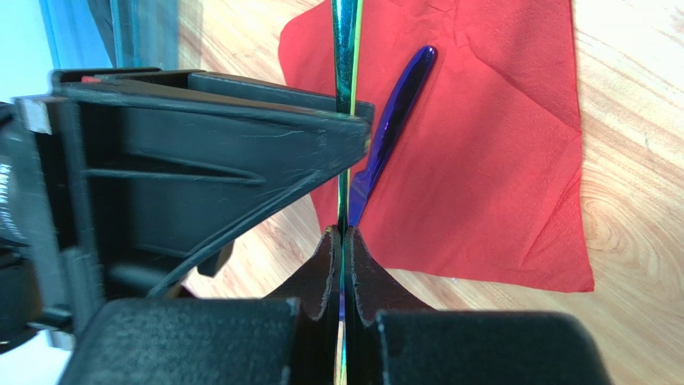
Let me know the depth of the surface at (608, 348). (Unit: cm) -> 18.2 centimetres.
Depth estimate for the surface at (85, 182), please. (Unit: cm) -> 10.2 centimetres.
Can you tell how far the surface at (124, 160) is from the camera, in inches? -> 4.2 inches.
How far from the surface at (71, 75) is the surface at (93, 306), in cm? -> 7.7 centimetres.
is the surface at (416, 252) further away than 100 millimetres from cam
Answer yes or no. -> Yes.
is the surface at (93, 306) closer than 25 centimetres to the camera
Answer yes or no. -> Yes.
